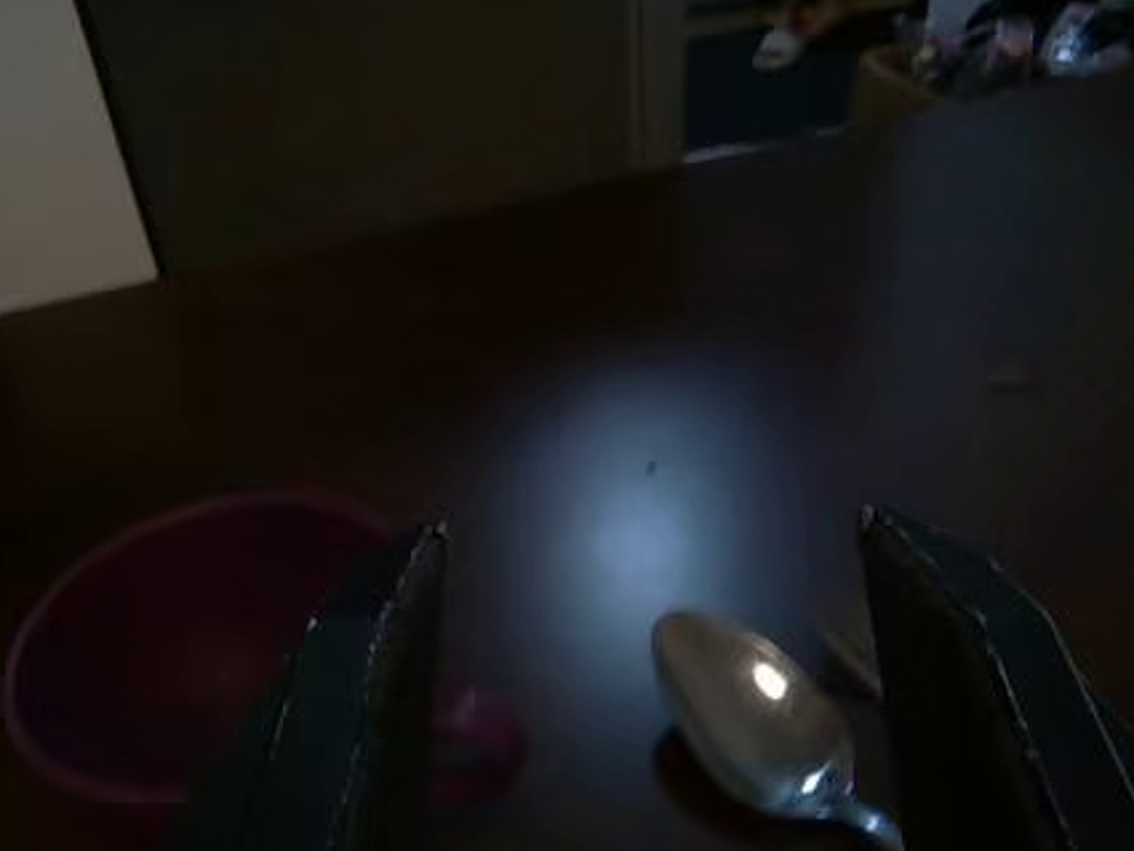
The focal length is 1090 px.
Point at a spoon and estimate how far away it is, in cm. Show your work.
Pixel: (759, 724)
Opposite edges: (731, 794), (829, 696)
Size in pixels = sqrt((829 - 731)^2 + (794 - 696)^2) = 139 px
Physical size ≈ 3.6 cm
Depth = focal length * physical size / size in pixels = 1090 * 3.6 / 139 = 28.2 cm
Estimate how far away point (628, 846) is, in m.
0.265
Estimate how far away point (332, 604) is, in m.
0.090
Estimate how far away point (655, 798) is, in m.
0.277
